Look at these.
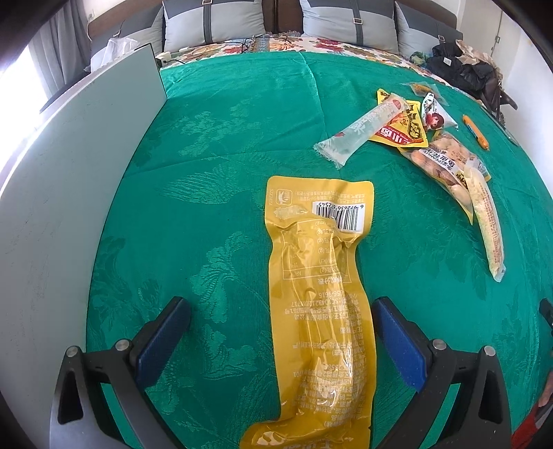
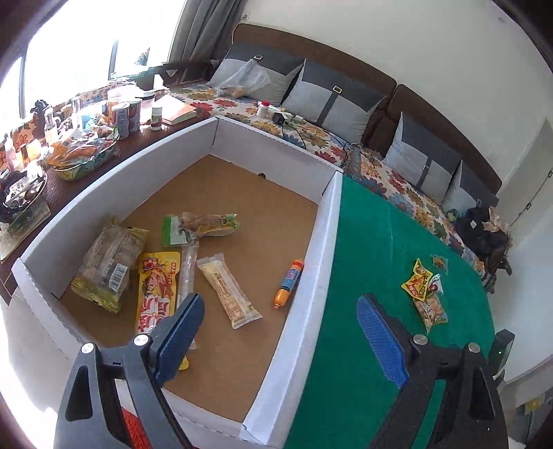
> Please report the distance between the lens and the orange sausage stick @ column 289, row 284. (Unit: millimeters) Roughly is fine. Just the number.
319
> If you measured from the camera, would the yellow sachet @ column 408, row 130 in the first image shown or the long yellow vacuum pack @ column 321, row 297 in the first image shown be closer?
long yellow vacuum pack
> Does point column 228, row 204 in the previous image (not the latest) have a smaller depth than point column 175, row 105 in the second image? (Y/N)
Y.
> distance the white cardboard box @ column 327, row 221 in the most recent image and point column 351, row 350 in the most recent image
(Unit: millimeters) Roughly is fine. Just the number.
205
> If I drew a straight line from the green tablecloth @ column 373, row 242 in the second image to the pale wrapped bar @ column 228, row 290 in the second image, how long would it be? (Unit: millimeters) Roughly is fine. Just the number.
370
